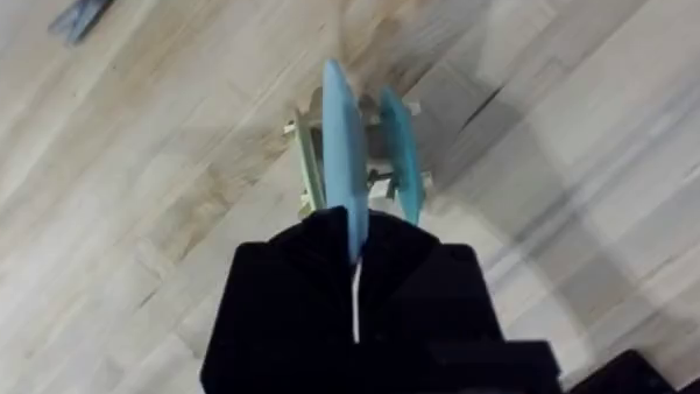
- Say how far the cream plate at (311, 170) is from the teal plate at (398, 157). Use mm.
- Approximately 64 mm
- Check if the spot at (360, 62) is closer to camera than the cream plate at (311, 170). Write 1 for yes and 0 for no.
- 0
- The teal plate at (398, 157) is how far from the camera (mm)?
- Approximately 309 mm
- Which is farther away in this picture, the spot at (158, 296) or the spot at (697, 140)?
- The spot at (158, 296)
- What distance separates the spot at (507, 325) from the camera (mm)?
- Approximately 435 mm
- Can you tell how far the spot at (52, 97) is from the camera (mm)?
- Approximately 432 mm
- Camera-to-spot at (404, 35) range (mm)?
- Approximately 380 mm
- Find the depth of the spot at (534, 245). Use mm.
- Approximately 412 mm
